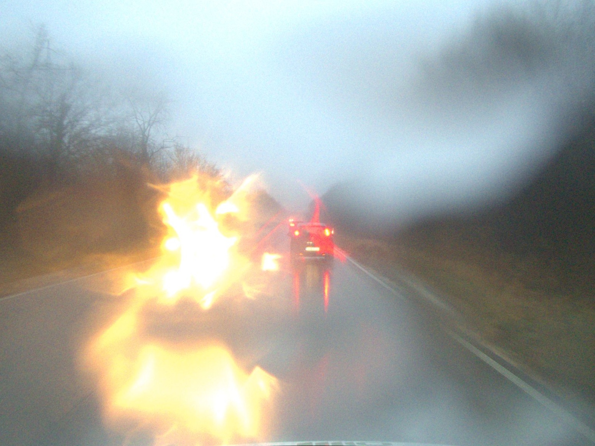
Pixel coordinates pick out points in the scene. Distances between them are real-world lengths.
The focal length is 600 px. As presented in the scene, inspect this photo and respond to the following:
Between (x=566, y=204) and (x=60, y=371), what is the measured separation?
13.3 meters

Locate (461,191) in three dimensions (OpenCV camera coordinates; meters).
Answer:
(7.08, -1.28, 25.75)

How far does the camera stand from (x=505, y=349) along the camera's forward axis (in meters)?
7.44

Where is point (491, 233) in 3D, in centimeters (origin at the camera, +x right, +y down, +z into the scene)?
(724, 38, 2218)

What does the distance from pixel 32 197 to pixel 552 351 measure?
2016 cm

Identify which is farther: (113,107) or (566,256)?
(113,107)

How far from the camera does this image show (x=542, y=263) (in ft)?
57.8

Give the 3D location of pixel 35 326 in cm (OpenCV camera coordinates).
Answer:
(-374, 140, 869)

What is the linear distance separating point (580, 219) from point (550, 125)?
3.98 meters

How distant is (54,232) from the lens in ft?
82.4

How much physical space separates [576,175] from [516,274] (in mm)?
3107

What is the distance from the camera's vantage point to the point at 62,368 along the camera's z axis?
6362 millimetres

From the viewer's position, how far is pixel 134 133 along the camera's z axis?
38672 millimetres

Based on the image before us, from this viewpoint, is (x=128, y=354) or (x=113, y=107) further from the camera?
(x=113, y=107)

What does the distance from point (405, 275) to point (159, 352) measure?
1034cm

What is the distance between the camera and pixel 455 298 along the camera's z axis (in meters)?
11.2

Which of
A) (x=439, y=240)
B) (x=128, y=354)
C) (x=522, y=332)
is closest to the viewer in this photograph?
(x=128, y=354)

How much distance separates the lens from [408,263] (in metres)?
20.7

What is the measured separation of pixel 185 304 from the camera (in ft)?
36.4

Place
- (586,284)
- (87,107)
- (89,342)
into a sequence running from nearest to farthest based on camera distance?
(89,342)
(586,284)
(87,107)

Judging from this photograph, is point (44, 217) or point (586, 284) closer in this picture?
point (586, 284)

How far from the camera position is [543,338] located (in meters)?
7.53

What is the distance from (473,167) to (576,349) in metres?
22.6
